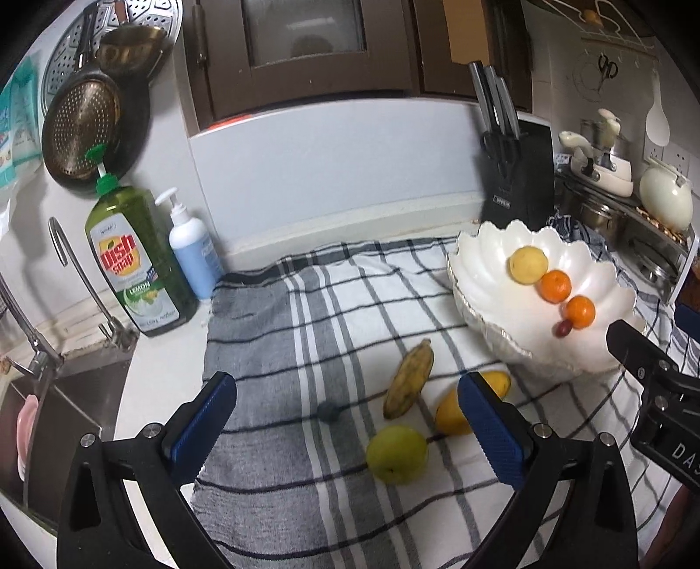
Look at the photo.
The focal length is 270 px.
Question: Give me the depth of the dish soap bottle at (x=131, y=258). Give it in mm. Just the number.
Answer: 266

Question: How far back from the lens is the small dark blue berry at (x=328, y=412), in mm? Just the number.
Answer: 229

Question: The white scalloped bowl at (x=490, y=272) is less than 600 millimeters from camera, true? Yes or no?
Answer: Yes

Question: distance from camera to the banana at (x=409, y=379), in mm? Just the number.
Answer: 231

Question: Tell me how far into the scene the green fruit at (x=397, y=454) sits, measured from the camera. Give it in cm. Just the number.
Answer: 16.4

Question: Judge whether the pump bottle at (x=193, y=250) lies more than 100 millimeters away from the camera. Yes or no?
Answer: Yes

